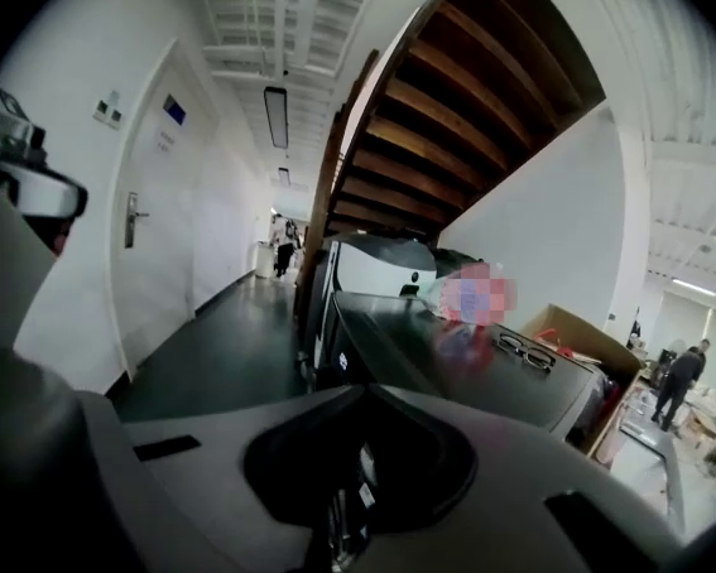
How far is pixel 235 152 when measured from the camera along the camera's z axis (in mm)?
2052

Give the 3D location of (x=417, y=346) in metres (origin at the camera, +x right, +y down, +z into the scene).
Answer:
(0.105, 0.106, 0.318)

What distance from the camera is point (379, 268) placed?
809 millimetres

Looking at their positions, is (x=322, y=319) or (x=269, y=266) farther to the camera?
(x=269, y=266)

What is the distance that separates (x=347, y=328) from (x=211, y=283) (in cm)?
269.0

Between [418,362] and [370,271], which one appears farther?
[370,271]

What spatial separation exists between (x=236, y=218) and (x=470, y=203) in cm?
331.4

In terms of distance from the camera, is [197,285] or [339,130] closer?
[339,130]

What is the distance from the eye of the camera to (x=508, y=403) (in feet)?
0.595

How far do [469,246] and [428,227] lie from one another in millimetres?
574

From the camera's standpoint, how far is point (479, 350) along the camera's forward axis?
1.107 ft

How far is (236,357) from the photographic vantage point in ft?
4.535

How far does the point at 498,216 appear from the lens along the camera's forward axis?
4.502 ft

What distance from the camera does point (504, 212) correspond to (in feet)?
4.299

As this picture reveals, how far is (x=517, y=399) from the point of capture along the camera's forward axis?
18.8 centimetres

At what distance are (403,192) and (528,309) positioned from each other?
146.9 cm

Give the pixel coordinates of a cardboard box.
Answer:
(578, 335)

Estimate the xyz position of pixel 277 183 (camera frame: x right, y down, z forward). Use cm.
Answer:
(-189.8, -241.5, 400.7)
